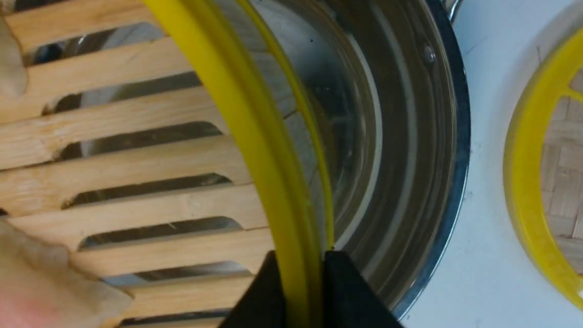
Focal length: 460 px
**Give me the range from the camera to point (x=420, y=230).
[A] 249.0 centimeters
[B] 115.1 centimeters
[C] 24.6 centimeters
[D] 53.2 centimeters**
C

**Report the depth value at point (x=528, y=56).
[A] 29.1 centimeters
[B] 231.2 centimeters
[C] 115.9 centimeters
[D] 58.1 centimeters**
A

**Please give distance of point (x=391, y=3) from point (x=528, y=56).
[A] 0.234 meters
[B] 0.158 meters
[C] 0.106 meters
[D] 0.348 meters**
C

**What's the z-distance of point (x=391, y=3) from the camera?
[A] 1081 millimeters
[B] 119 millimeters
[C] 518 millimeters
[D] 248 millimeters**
D

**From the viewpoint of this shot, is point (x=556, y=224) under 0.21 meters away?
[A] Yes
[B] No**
B

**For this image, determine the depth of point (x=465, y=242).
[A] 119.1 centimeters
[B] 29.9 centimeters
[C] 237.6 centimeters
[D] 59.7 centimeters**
B

